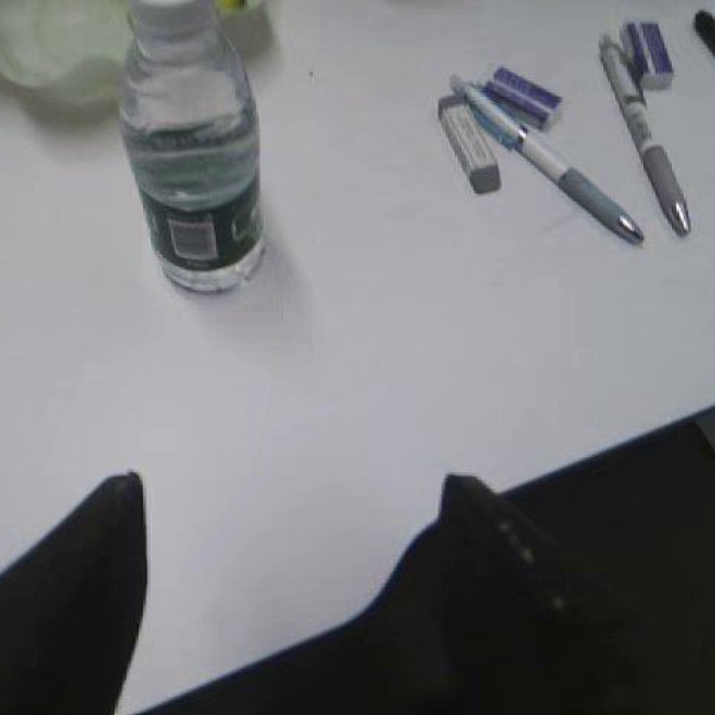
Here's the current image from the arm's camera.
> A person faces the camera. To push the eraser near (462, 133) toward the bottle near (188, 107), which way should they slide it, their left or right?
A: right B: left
A
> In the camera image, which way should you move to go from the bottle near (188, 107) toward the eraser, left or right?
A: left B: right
B
